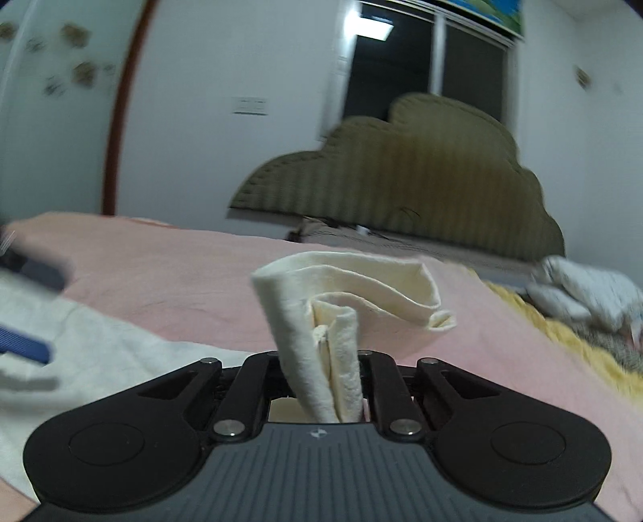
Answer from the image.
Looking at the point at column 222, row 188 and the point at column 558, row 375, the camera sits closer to the point at column 558, row 375.
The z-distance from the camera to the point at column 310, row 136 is 1.39 m.
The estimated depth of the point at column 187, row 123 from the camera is 1.33 m.
